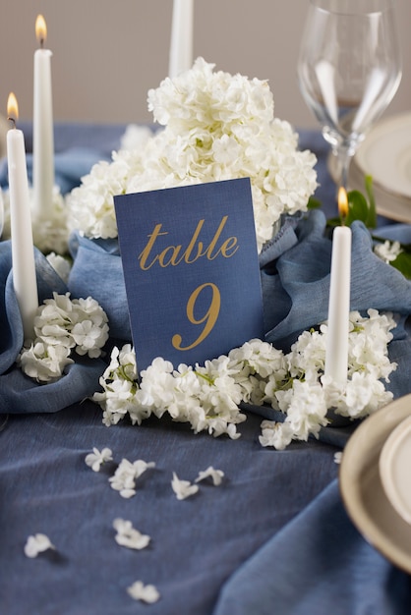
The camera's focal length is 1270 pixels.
(1) How far back from the lens is the tall white taper candle seen at [21, 225]?
A. 58.0 centimetres B. 118.9 centimetres C. 244.0 centimetres D. 500.4 centimetres
Solution: B
(2) How far from the camera would you say the white floral garland seen at [258, 383] is?
A. 80.1 centimetres B. 117.9 centimetres
Solution: B
(3) Hey, how wide's the tall white taper candle seen at [21, 225]?
A. 3.9 centimetres B. 1.9 centimetres
Solution: B
(4) How broad is the white hydrangea flower seen at [205, 152]?
A. 22.1 centimetres B. 5.4 centimetres C. 8.6 centimetres D. 13.8 centimetres
Solution: A
(5) Estimate the navy blue table number card's real width, not how big it looks in the image.
A. 91.1 centimetres B. 12.3 centimetres C. 46.8 centimetres D. 24.0 centimetres
Solution: B
(6) Need to know how long the white floral garland seen at [258, 383] is before moving on.
A. 14.2 centimetres B. 27.0 centimetres
Solution: B
(7) Estimate the physical length of the tall white taper candle seen at [21, 225] from the picture.
A. 32.4 centimetres B. 22.9 centimetres C. 45.9 centimetres D. 65.0 centimetres
Solution: B
